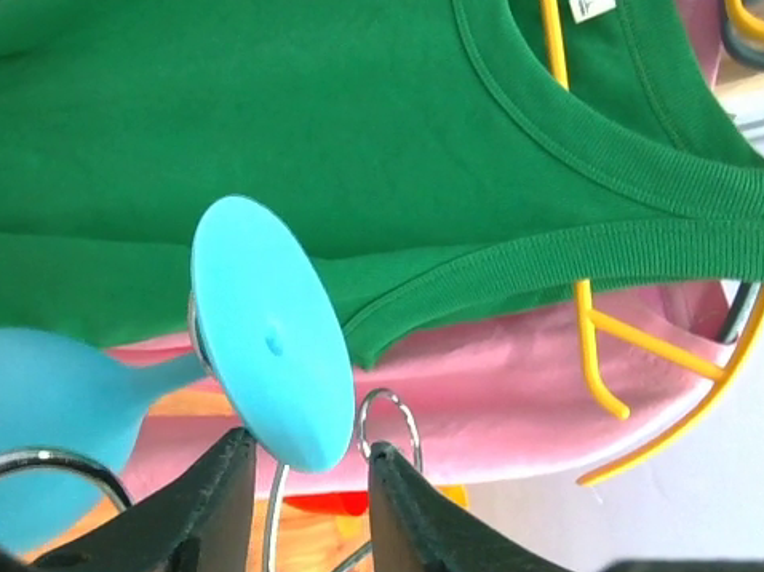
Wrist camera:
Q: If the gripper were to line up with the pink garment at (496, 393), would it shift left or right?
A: right
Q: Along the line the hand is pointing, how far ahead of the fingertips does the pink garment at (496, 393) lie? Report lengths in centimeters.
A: 11.4
